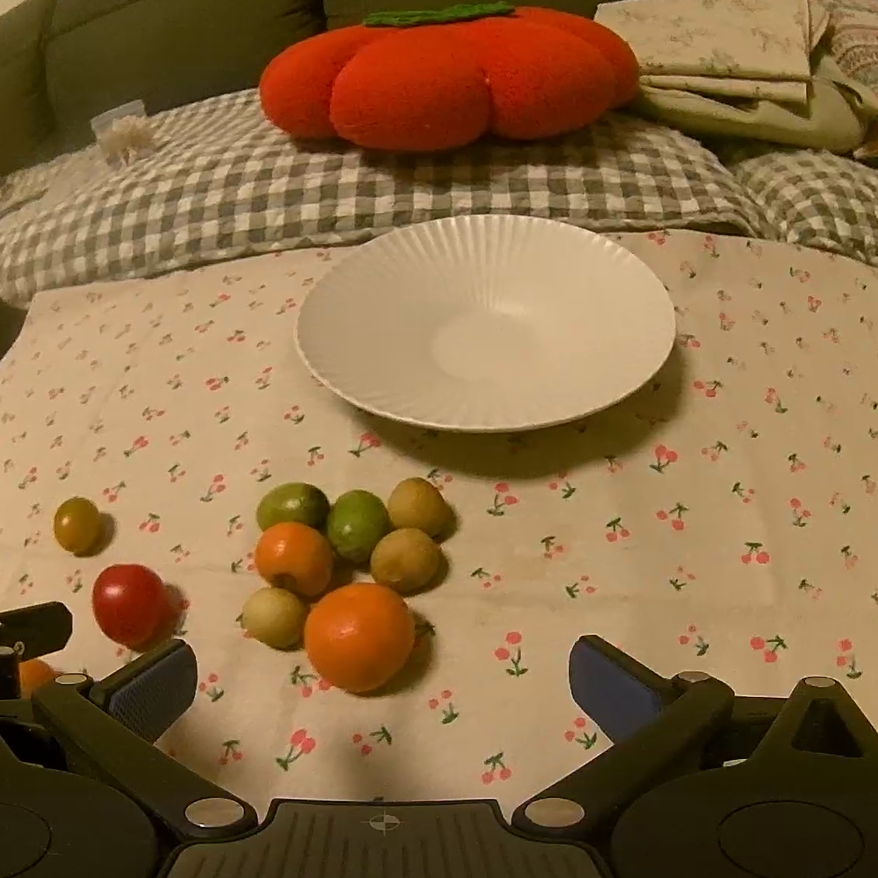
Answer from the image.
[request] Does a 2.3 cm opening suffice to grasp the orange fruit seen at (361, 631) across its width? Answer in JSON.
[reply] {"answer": false}
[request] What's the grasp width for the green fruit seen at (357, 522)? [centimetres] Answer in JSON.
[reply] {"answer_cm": 2.7}
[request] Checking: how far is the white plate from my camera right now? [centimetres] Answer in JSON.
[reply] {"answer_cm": 35.2}
